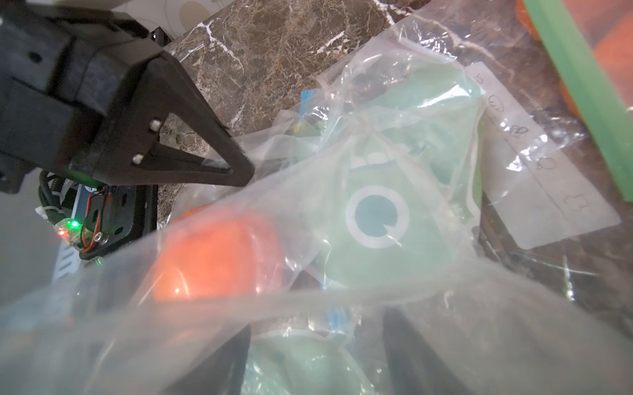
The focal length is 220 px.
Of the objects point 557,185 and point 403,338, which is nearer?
point 403,338

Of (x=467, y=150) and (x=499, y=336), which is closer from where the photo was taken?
(x=499, y=336)

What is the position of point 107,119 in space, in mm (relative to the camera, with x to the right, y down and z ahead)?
(-94, -32, 99)

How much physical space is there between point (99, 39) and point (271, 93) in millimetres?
176

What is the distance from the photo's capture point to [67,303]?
21.3 cm

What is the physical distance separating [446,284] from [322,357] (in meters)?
0.082

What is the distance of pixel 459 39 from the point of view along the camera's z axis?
7.93 inches

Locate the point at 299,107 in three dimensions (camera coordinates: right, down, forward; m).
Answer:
(-0.017, -0.085, 0.227)

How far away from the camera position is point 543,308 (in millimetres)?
112

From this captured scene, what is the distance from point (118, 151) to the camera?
0.357 feet

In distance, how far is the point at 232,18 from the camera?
35.2 centimetres

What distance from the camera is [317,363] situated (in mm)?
129

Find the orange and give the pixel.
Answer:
[219,252]

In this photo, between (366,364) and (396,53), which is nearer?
(366,364)

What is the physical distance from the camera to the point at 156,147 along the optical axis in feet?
0.461

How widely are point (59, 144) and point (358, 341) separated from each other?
16.4 centimetres

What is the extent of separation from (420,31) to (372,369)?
10.65 inches

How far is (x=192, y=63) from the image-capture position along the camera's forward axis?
334 mm
